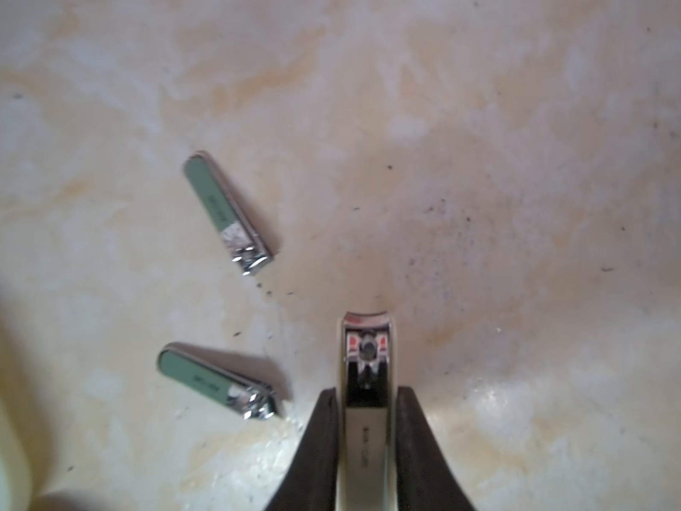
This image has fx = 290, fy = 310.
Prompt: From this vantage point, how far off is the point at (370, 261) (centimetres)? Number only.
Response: 13.1

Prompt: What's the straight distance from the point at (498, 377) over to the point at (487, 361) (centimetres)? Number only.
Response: 0.8

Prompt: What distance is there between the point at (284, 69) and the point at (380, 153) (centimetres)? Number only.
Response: 6.0

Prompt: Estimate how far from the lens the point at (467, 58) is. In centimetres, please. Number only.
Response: 12.7

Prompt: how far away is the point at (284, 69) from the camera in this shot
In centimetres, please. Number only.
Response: 13.8

